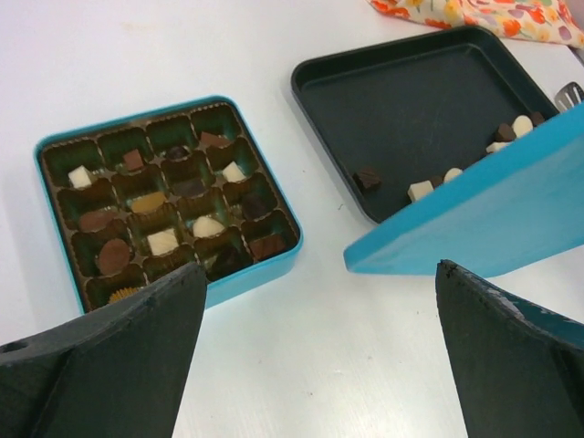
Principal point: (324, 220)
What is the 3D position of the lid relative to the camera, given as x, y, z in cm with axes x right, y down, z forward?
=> [11.5, -1.8, 17.9]
